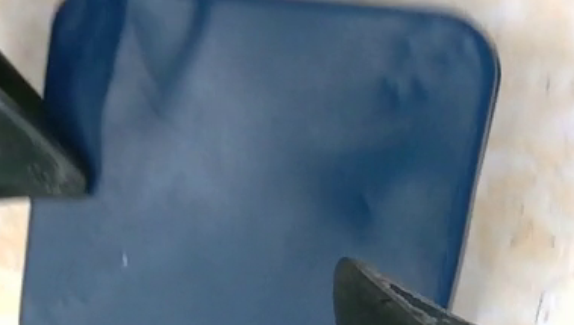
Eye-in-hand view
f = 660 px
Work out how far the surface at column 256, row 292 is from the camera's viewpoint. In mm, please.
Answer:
264 mm
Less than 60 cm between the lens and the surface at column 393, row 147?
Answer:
yes
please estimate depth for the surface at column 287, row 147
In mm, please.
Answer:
257 mm
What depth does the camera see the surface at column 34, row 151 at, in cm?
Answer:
25.9 cm
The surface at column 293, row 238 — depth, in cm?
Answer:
25.9 cm
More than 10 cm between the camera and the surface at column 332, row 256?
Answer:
yes
